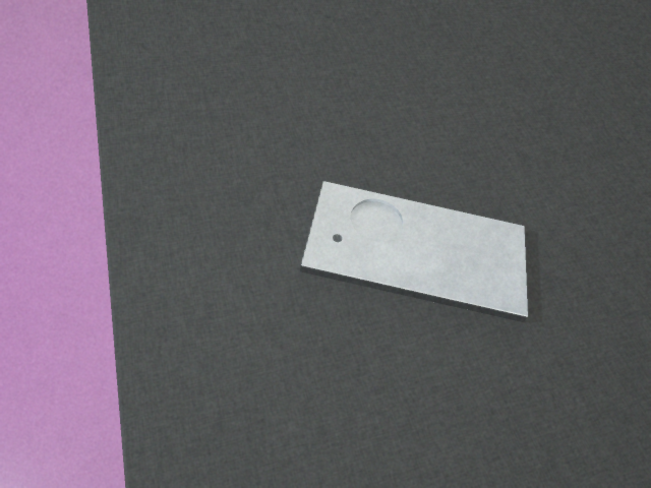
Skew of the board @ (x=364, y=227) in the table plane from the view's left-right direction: 11 degrees
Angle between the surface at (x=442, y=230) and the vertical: 90 degrees
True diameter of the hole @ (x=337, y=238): 7 millimeters
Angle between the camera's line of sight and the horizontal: 55 degrees
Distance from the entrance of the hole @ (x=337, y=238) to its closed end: 6 millimeters
